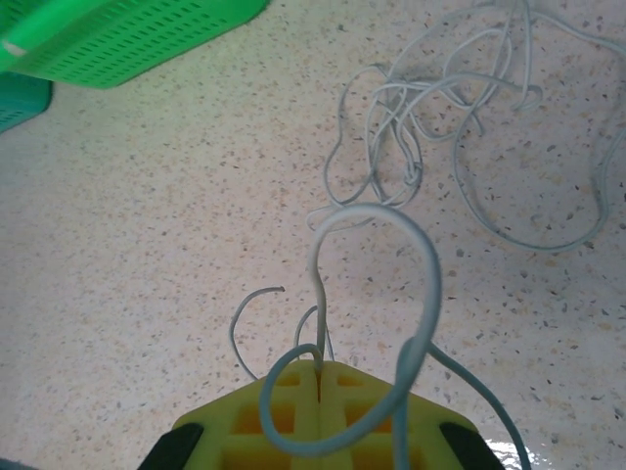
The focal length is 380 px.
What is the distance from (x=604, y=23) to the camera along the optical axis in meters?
0.157

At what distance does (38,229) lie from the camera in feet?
1.191

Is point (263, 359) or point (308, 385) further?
point (263, 359)

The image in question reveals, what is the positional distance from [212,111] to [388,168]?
0.136 m

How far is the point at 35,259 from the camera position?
1.189 feet

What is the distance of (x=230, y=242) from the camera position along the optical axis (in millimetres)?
247

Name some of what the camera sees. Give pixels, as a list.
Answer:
- cables (421,127)
- whitish cable (372,210)

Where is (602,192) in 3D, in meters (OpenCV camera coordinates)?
(0.116, -0.019, 0.153)

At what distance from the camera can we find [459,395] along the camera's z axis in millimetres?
174

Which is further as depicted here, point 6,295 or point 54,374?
point 6,295

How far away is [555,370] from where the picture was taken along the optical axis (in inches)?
6.18

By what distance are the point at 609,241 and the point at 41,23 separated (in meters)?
0.278

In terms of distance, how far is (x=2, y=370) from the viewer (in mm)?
377

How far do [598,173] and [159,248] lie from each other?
26.2 centimetres

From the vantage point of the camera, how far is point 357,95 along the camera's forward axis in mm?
210

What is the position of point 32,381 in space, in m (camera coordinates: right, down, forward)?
(-0.260, 0.132, 0.350)

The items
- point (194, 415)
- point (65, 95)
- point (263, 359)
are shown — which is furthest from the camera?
point (65, 95)

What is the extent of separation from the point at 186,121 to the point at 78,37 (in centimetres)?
7.8
